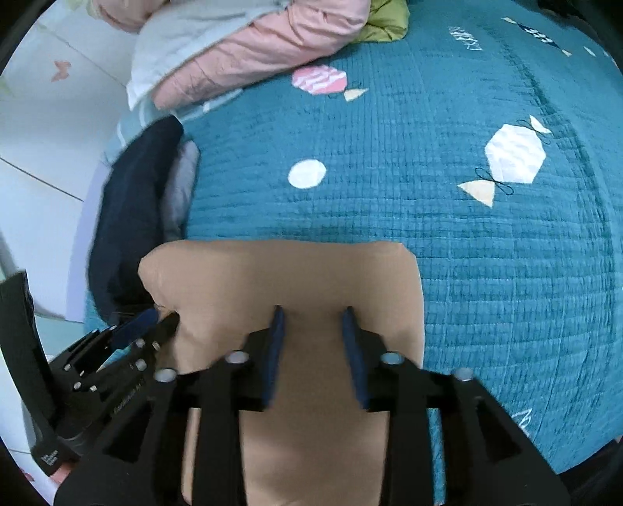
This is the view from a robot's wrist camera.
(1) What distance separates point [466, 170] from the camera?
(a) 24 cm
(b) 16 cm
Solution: b
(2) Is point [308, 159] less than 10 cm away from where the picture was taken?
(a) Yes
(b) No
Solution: b
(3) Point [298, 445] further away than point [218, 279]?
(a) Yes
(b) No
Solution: b
